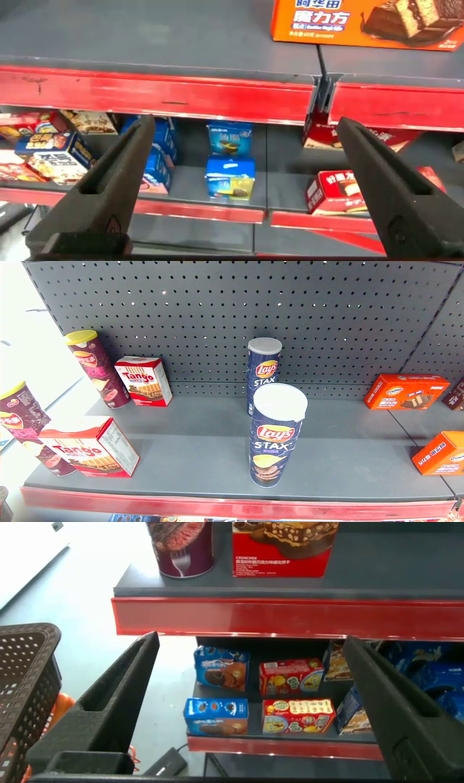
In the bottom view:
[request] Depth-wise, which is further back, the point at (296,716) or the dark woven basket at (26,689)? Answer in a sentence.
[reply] The point at (296,716) is the farther one.
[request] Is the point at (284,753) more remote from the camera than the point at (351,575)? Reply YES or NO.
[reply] YES
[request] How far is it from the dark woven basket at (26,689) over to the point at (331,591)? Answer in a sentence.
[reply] I get 34 centimetres.
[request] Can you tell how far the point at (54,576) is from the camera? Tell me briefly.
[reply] Estimated at 223 centimetres.
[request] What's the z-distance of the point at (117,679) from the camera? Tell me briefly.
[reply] Maybe 9 centimetres.
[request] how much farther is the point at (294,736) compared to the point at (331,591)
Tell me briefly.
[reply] 30 centimetres, approximately.
